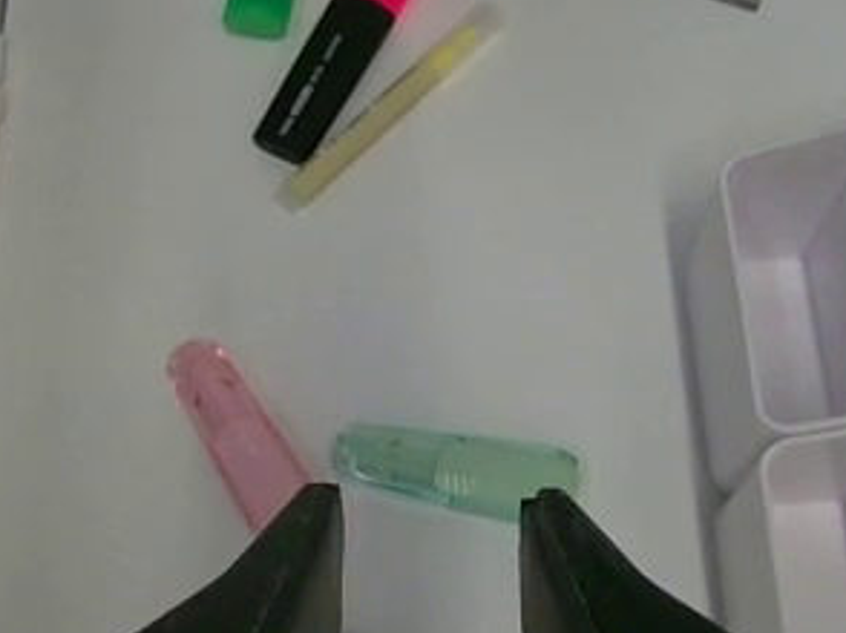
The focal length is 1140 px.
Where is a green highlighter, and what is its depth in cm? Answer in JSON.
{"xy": [481, 476], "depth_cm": 38.5}
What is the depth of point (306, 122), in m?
0.43
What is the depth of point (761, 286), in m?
0.42
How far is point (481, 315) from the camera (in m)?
0.42
